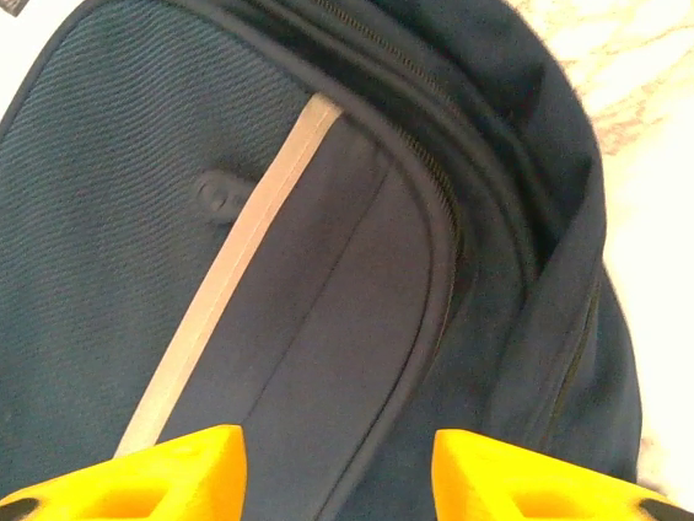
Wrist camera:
camera-to-bag at (129, 213) distance: 15.1 centimeters.
the spot at pixel (171, 424) depth from viewpoint: 15.2 centimeters.
the spot at pixel (219, 277) camera distance: 14.9 centimeters.
camera depth of the spot at pixel (399, 240): 14.8 centimeters.
the spot at pixel (437, 3) range from camera: 15.4 centimeters.
